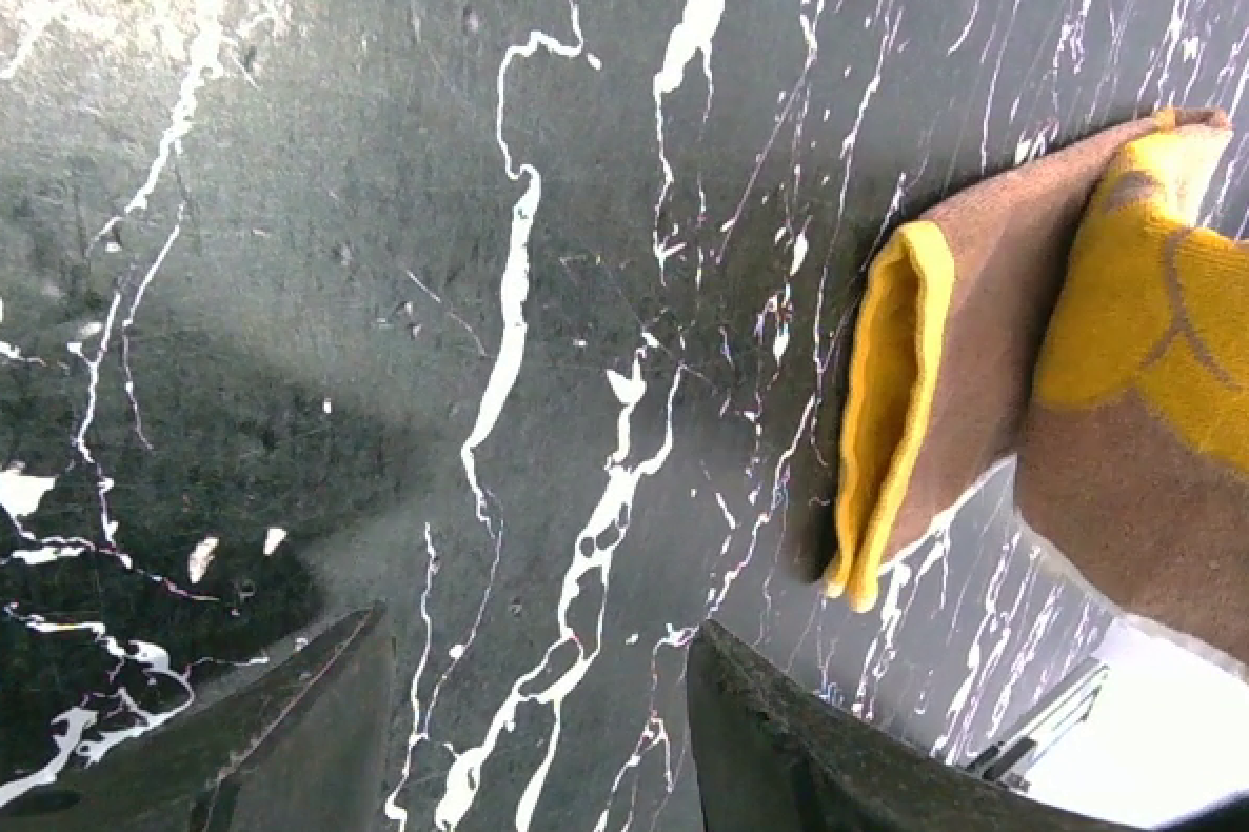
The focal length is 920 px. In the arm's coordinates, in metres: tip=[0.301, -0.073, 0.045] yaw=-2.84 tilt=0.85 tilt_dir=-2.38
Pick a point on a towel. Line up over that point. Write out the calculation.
Towel: pixel (1241, 422)
Going straight down, the gripper lands at: (422, 559)
Gap right in the image ~ 0.219 m
Gap up in the image ~ -0.016 m (measured parallel to the ground, though from here the point appears above the landing spot)
Image right, in the arm's axes = (cos(yaw), sin(yaw)) = (cos(-2.84), sin(-2.84)) = (-0.955, -0.297)
Image up, in the arm's axes = (-sin(yaw), cos(yaw)) = (0.297, -0.955)
Move = gap right * image right + gap up * image up = 0.219 * (-0.955, -0.297) + (-0.016) * (0.297, -0.955) = (-0.214, -0.050) m
New position = tip + move = (0.301, -0.073) + (-0.214, -0.050) = (0.087, -0.123) m
Distance to move = sqrt((-0.214)**2 + (-0.050)**2) = 0.220 m
Lined up before the move (within 0.02 m)? 0.220 >= 0.02, so no
